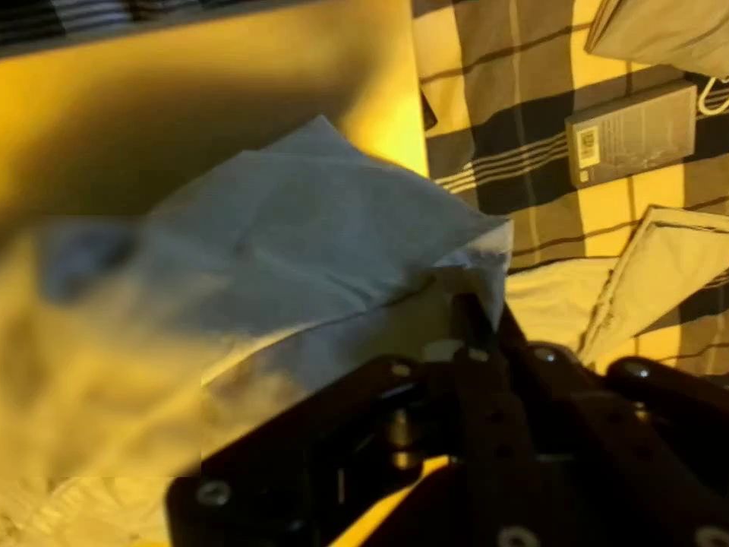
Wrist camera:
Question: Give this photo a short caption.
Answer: Robot gripper holding a piece of cloth

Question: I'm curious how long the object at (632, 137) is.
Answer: about 18.1 centimeters

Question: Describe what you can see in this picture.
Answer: A black gripper holds a bluish-grey cloth under yellow light, with a plaid fabric behind it that has a small box and other pale cloths lying on it.

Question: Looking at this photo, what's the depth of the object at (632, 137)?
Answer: about 78.7 centimeters

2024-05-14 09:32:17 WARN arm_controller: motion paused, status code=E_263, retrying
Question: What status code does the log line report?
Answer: The log line reports status code E_263.

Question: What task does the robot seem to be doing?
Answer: Picking up or folding cloth

